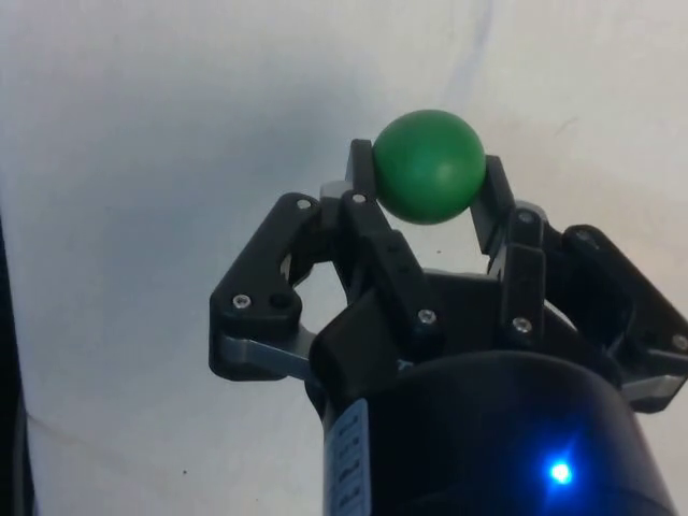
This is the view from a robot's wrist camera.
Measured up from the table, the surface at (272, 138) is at 0.00 metres.
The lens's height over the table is 0.33 metres.
